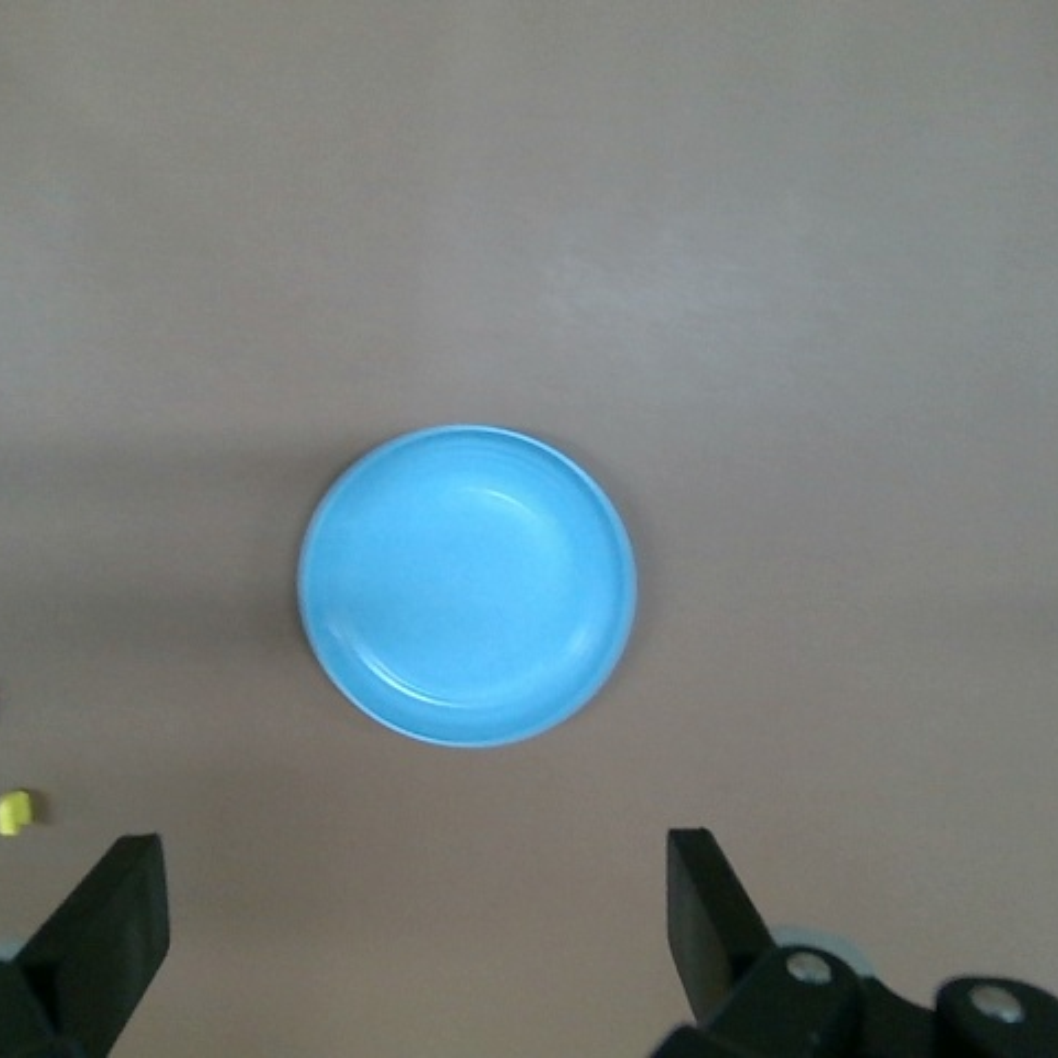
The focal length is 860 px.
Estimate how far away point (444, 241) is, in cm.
49.8
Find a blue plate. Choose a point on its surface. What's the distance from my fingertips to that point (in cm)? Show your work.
Where the fingertips would meet: pixel (418, 843), depth: about 16.4 cm
Blue plate: pixel (466, 571), depth: about 52.5 cm
Forward = object depth - fingertip depth = 52.5 - 16.4 = 36.1 cm
Right of the fingertips: about 0.6 cm
Down from the fingertips: about -3.5 cm
Total distance = sqrt(forward^2 + right^2 + down^2) = sqrt(36.1^2 + 0.6^2 + (-3.5)^2) = 36.3 cm
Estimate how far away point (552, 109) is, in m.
0.48
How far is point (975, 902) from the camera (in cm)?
56.8
